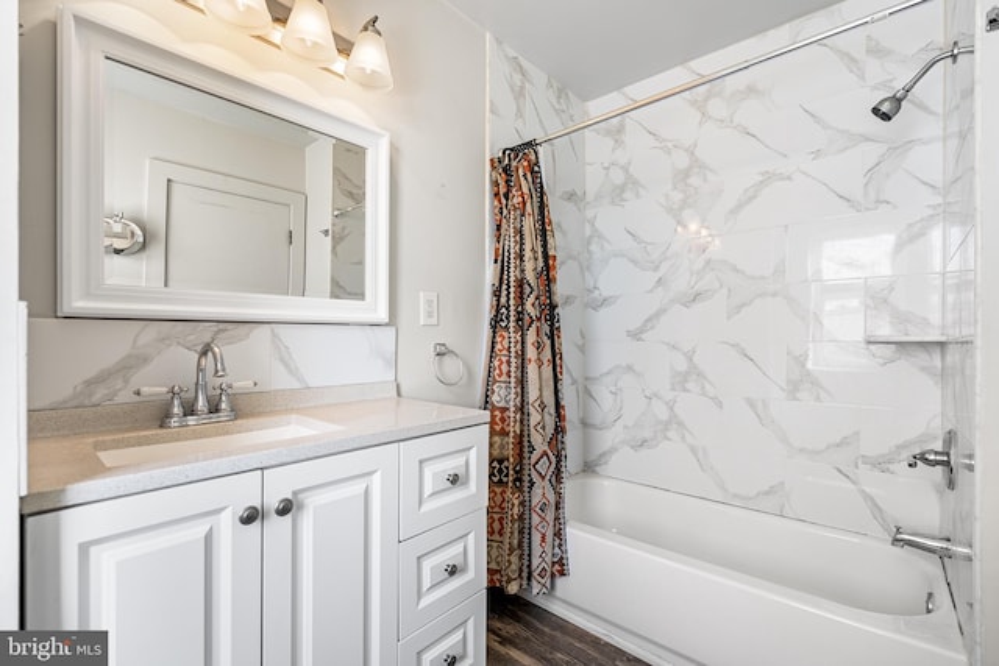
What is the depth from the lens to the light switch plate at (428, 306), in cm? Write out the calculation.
Edges: (429, 291), (428, 326)
Actual size across the line of sight: about 13.7 cm
Size in pixels = sqrt((429 - 428)^2 + (326 - 291)^2) = 35 px
Focal length: about 440 px
Depth = focal length * actual size / size in pixels = 440 * 13.7 / 35 = 172.2 cm
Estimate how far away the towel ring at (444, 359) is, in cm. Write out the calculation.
Edges: (445, 343), (445, 386)
Actual size across the line of sight: about 17.4 cm
Size in pixels = 386 - 343 = 43 px
Depth = focal length * actual size / size in pixels = 440 * 17.4 / 43 = 178.0 cm
